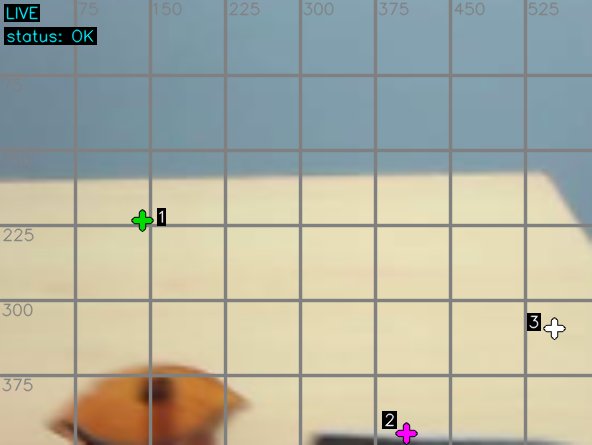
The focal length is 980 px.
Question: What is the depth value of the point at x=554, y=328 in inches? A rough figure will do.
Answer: 22

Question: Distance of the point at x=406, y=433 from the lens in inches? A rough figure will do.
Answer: 18

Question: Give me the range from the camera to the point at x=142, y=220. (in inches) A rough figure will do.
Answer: 28

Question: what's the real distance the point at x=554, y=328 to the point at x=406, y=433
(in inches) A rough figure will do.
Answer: 5

